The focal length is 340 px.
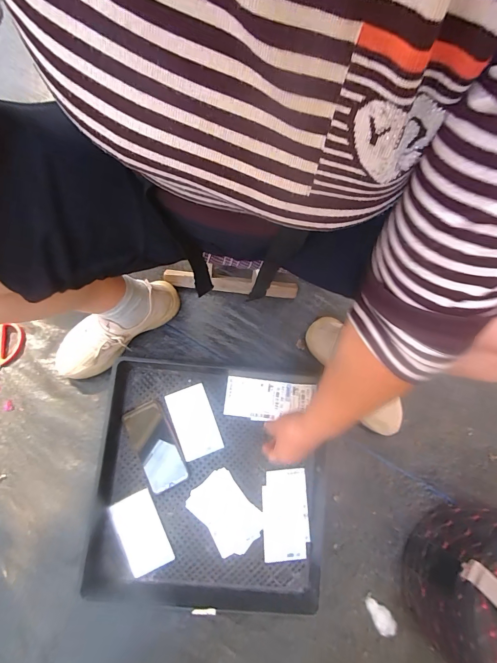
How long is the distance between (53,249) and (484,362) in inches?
16.77

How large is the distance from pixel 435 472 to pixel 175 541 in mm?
524

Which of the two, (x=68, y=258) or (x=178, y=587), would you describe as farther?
(x=178, y=587)

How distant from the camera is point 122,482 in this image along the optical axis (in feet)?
2.06

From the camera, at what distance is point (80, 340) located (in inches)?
24.51

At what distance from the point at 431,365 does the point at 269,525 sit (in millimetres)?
501

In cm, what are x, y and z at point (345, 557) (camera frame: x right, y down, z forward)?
(18.3, 42.7, 63.5)

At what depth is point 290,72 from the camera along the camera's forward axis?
0.16 metres

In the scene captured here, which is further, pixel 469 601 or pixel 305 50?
pixel 469 601

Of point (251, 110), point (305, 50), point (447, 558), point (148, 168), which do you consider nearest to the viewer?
point (305, 50)

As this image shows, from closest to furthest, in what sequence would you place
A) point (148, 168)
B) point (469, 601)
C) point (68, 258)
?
point (148, 168)
point (68, 258)
point (469, 601)

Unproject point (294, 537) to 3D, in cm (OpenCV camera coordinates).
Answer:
(8.6, 38.4, 62.5)

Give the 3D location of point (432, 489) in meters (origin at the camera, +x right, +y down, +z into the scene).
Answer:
(0.367, 0.316, 0.670)

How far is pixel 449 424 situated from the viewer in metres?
0.68

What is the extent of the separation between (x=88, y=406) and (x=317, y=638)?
59.5 cm

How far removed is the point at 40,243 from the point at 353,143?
0.906 feet

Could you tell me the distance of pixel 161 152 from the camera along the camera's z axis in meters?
0.21

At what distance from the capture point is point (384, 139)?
0.17 m

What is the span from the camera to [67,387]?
2.162 ft

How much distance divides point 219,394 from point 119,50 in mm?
587

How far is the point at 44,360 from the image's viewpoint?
656 mm

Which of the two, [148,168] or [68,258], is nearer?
[148,168]

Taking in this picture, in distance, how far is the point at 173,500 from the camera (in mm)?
622
